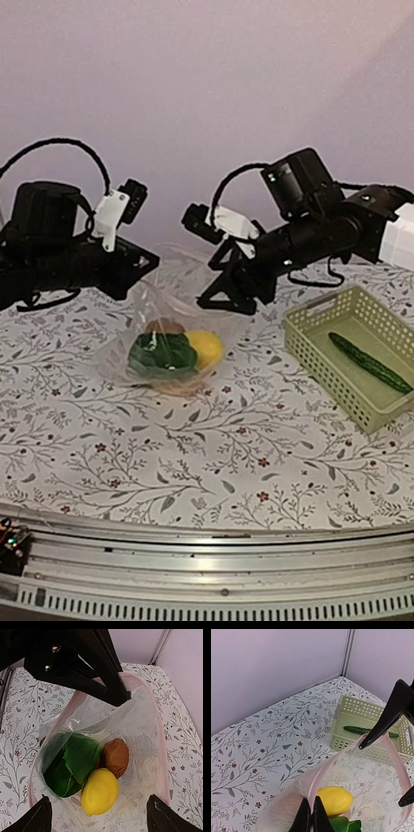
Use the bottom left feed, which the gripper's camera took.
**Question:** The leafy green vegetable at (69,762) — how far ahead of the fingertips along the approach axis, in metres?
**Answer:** around 0.075 metres

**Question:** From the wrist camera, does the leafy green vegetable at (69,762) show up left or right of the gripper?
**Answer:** left

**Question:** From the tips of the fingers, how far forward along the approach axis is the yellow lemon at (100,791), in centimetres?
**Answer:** around 8.6 centimetres

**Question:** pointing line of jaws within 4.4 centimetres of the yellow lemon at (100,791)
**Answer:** no

